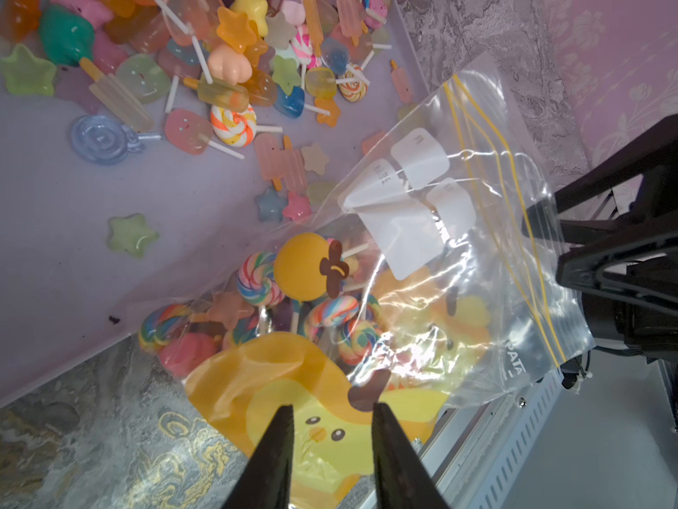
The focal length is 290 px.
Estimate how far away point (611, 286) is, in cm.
12.9
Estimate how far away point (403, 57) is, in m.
0.264
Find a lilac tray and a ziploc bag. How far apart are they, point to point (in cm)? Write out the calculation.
Lilac tray: at (29, 283), depth: about 12.7 cm
Ziploc bag: at (399, 302), depth: about 13.7 cm
Offset in the image plane: about 16.5 cm
Depth offset = 13.7 - 12.7 = 1.0 cm
Distance = sqrt(offset in the image plane^2 + depth offset^2) = sqrt(16.5^2 + 1.0^2) = 16.5 cm
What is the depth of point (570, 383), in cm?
37.2
